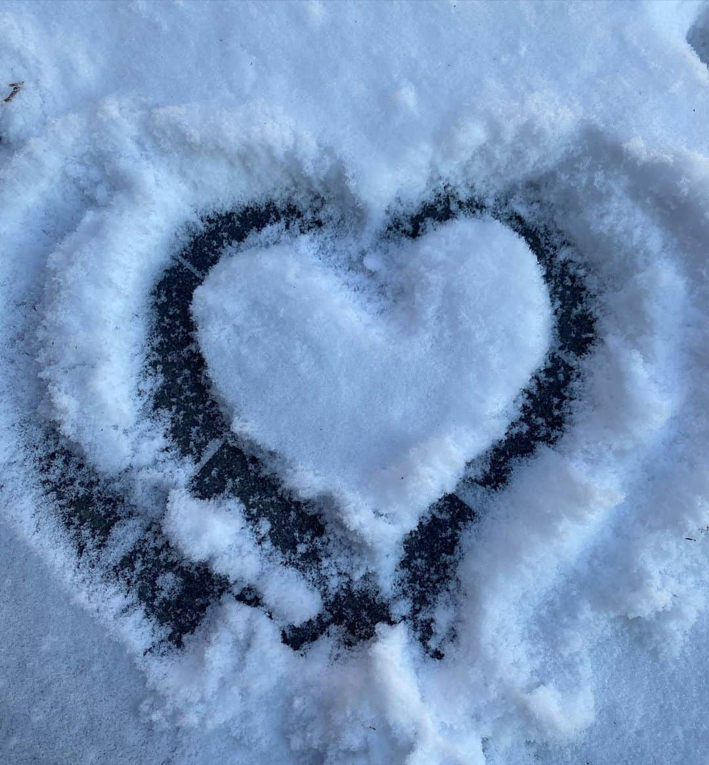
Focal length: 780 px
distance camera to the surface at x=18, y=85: 63.9 cm
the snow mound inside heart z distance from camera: 62.1 cm
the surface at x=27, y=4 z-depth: 65.0 cm
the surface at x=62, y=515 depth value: 63.3 cm
